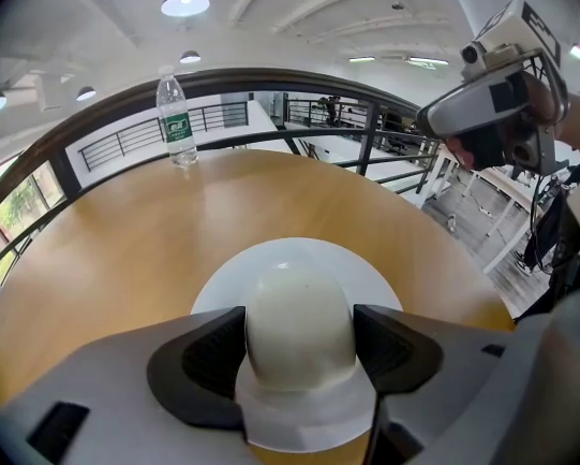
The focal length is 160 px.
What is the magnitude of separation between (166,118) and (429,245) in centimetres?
50.6

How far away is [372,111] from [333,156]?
3.43 metres

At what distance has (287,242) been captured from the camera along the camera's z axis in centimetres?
15.5

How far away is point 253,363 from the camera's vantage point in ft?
0.23

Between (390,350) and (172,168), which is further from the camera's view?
(172,168)

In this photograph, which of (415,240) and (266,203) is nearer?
(415,240)

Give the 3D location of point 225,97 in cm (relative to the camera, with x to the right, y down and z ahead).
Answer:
(-184.0, -374.2, 359.4)

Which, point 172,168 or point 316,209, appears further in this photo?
point 172,168

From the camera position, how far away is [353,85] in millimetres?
498

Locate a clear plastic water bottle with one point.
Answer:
(178, 117)

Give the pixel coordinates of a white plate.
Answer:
(341,266)

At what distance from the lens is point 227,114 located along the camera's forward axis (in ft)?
12.97

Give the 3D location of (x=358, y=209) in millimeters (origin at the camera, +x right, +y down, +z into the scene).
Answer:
(92, -30, 206)

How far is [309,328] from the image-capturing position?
0.07 meters

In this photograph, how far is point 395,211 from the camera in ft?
0.67

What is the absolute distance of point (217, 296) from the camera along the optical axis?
0.12 m

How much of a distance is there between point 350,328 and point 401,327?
2.7 cm

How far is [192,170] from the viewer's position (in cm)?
31.5

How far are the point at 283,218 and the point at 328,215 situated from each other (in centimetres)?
5.6
